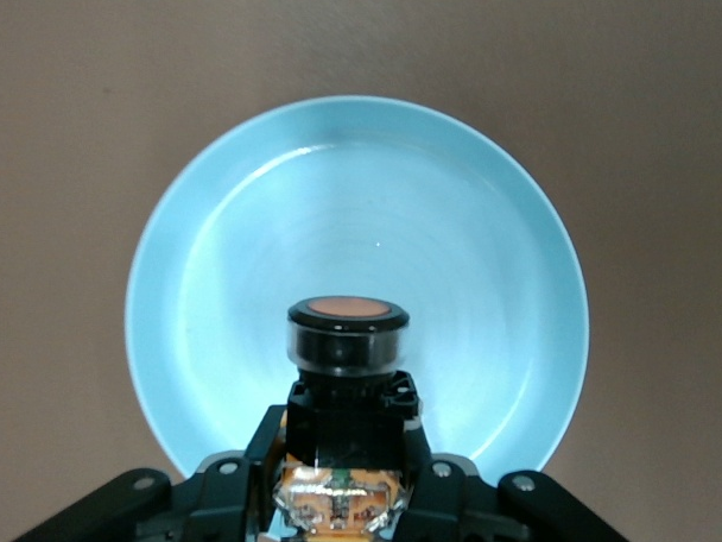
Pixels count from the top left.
Do you think the point at (322,347) or the point at (14,369) is closer to the camera?
point at (322,347)
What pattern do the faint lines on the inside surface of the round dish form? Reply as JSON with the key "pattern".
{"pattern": "concentric circles"}
Compare the point at (346,339) with the point at (213,180): which one is closer to the camera?
point at (346,339)
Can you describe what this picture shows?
A light blue plate sits on a plain brown surface, with a black gripper mechanism with a round tip in front of it at the bottom of the view.
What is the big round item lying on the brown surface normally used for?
Serving or holding food
